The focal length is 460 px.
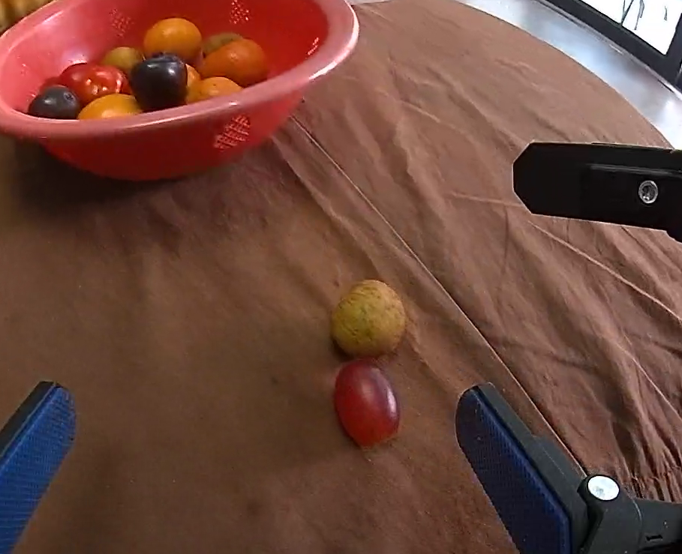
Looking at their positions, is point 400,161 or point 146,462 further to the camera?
point 400,161

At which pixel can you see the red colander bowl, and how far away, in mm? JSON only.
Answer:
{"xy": [279, 24], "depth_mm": 243}

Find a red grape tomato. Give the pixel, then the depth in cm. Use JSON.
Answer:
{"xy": [366, 402], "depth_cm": 13.6}

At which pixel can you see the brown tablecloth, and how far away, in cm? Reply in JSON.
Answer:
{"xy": [128, 345], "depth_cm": 15.1}

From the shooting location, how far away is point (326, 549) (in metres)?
0.12

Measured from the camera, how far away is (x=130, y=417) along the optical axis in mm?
136

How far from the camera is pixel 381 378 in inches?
5.58

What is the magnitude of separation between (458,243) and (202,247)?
10.9 centimetres

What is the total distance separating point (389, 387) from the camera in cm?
14.1

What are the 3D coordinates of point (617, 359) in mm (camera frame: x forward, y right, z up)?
(173, 121, -36)

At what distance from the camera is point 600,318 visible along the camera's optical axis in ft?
0.61

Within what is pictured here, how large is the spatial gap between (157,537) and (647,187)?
161 millimetres

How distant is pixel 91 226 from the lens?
0.18 metres

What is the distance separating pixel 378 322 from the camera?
145mm

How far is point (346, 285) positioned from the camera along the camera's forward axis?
0.18 meters

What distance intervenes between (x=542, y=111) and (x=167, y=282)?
0.26 m

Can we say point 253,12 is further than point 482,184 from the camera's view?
Yes

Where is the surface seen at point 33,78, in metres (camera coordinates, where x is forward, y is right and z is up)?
(0.197, -0.166, 0.111)

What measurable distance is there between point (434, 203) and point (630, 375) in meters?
0.12

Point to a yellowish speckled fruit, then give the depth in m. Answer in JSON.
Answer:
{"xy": [368, 318], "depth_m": 0.145}

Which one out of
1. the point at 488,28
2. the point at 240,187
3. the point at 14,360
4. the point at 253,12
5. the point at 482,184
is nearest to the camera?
the point at 14,360
